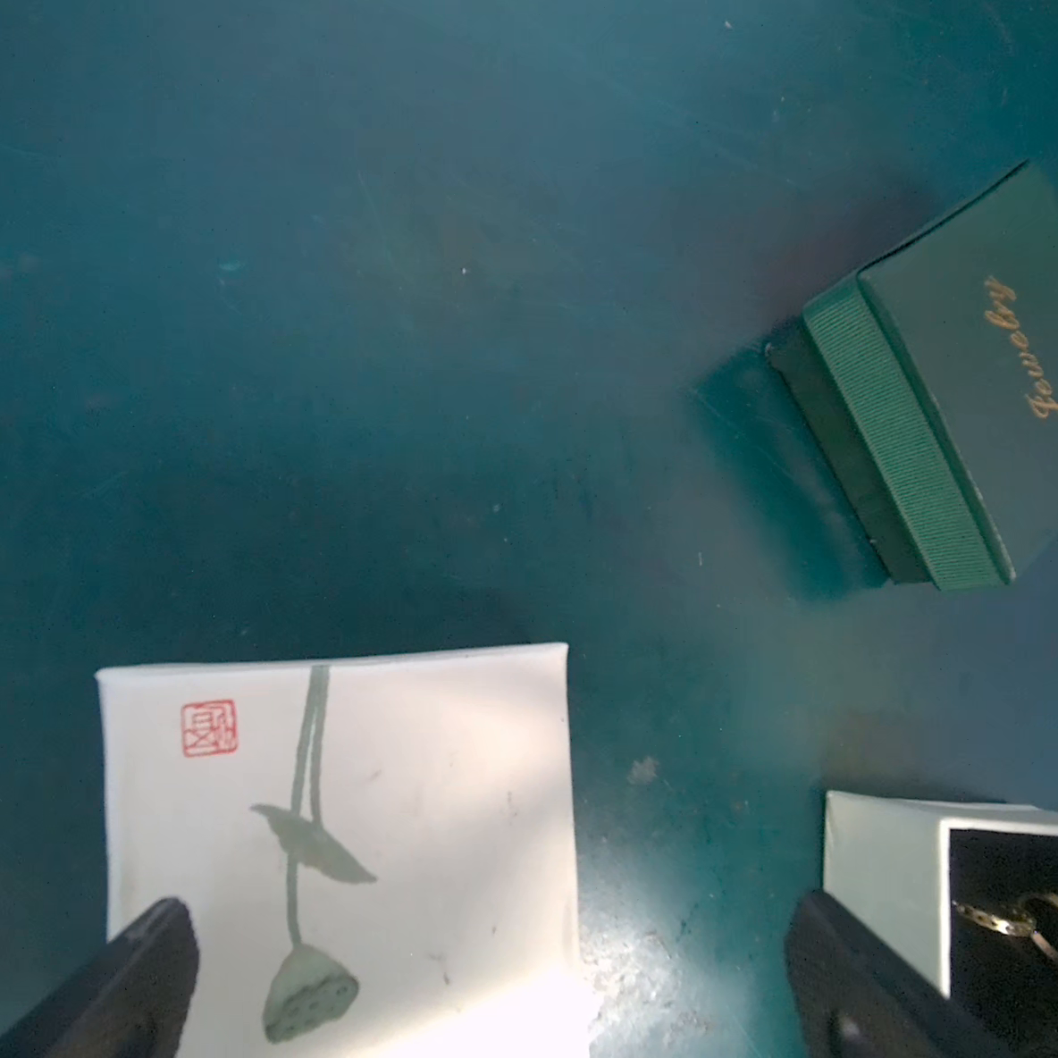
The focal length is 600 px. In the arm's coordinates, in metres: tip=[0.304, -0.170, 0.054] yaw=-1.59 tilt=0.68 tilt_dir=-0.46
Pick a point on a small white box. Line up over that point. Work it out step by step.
Small white box: pixel (885, 836)
Spot straight below the gripper: (460, 851)
Error right in the image ≈ 0.116 m
Error up in the image ≈ -0.011 m (measured parallel to the ground, though from here the point appears above the landing spot)
Image right, in the arm's axes = (cos(yaw), sin(yaw)) = (cos(-1.59), sin(-1.59)) = (-0.019, -1.000)
Image up, in the arm's axes = (-sin(yaw), cos(yaw)) = (1.000, -0.019)
Move = error right × image right + error up × image up = 0.116 × (-0.019, -1.000) + (-0.011) × (1.000, -0.019) = (-0.013, -0.116) m
Goal = tip + move = (0.304, -0.170) + (-0.013, -0.116) = (0.291, -0.286) m
Length of the move = √((-0.013)² + (-0.116)²) = 0.117 m
Already lined up (within 0.02 m)? 0.117 ≥ 0.02, so no
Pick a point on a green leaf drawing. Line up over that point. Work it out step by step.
Green leaf drawing: pixel (306, 840)
Spot straight below the gripper: (460, 851)
Error right in the image ≈ -0.028 m
Error up in the image ≈ 0.004 m
Image right, in the arm's axes = (cos(yaw), sin(yaw)) = (cos(-1.59), sin(-1.59)) = (-0.019, -1.000)
Image up, in the arm's axes = (-sin(yaw), cos(yaw)) = (1.000, -0.019)
Move = error right × image right + error up × image up = -0.028 × (-0.019, -1.000) + 0.004 × (1.000, -0.019) = (0.005, 0.028) m
Goal = tip + move = (0.304, -0.170) + (0.005, 0.028) = (0.309, -0.142) m
Length of the move = √(0.005² + 0.028²) = 0.028 m
Already lined up (within 0.02 m)? 0.028 ≥ 0.02, so no
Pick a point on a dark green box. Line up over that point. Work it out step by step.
Dark green box: pixel (956, 371)
Spot straight below the gripper: (460, 851)
Error right in the image ≈ 0.124 m
Error up in the image ≈ 0.098 m
Image right, in the arm's axes = (cos(yaw), sin(yaw)) = (cos(-1.59), sin(-1.59)) = (-0.019, -1.000)
Image up, in the arm's axes = (-sin(yaw), cos(yaw)) = (1.000, -0.019)
Move = error right × image right + error up × image up = 0.124 × (-0.019, -1.000) + 0.098 × (1.000, -0.019) = (0.096, -0.126) m
Goal = tip + move = (0.304, -0.170) + (0.096, -0.126) = (0.400, -0.296) m
Length of the move = √(0.096² + (-0.126)²) = 0.158 m
Already lined up (within 0.02 m)? 0.158 ≥ 0.02, so no
